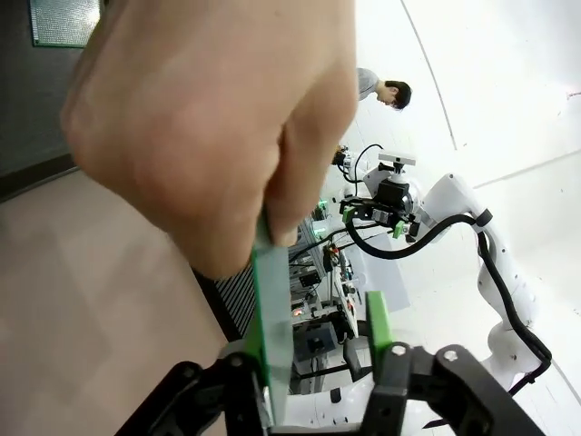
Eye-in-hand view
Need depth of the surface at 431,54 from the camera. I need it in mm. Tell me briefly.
The range from the camera to the surface at 431,54 is 3381 millimeters.

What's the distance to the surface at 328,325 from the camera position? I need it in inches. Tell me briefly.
The surface at 328,325 sits 113.1 inches from the camera.

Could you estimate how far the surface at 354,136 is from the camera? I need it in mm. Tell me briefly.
The distance from the camera to the surface at 354,136 is 3824 millimeters.

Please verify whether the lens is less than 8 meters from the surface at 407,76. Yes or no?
Yes

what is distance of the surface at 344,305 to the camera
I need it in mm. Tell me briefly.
The surface at 344,305 has a depth from the camera of 2506 millimeters.

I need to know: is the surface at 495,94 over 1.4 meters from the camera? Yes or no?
Yes

